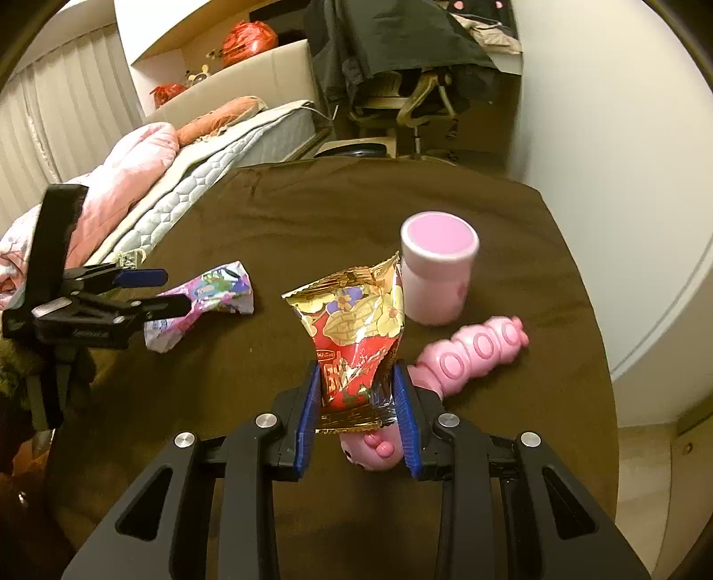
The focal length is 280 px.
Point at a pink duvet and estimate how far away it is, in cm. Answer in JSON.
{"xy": [145, 154], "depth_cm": 61.8}
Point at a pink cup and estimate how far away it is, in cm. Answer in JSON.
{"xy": [439, 244], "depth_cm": 16.0}
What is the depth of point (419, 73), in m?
0.739
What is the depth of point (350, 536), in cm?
11.1
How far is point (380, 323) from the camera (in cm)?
11.6
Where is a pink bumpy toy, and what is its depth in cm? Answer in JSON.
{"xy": [476, 349], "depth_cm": 15.6}
